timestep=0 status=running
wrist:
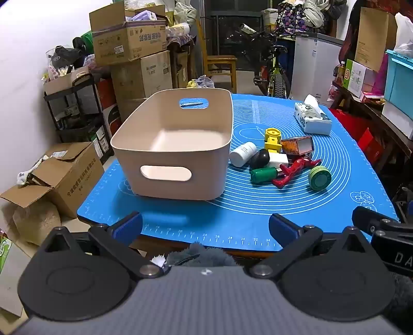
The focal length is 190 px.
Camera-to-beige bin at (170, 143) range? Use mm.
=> About 491 millimetres.
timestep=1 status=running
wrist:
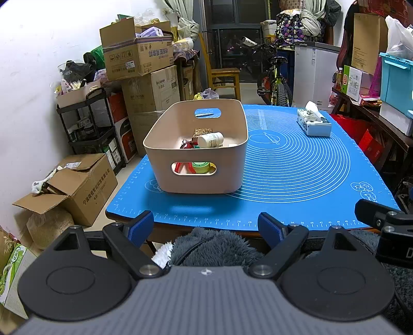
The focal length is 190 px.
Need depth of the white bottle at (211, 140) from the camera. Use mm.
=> About 473 millimetres.
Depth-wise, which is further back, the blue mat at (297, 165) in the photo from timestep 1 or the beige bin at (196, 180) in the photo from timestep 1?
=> The blue mat.
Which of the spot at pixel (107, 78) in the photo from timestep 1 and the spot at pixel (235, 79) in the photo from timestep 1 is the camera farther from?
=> The spot at pixel (235, 79) in the photo from timestep 1.
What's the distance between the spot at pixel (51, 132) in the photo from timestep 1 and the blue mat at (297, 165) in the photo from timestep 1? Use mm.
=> About 1382 millimetres.
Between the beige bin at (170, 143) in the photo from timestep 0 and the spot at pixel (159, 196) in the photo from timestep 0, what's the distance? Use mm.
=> About 192 millimetres.
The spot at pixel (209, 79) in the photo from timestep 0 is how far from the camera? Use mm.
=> About 1968 millimetres.
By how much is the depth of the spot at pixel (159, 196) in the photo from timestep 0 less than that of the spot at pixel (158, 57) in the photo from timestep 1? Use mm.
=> 749 millimetres.
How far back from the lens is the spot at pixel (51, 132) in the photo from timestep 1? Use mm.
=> About 954 millimetres.
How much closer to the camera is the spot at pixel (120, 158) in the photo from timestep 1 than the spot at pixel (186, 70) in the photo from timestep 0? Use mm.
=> 436 millimetres.
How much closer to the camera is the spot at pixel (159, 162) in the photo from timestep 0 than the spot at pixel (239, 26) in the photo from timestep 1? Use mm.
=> 2317 millimetres.
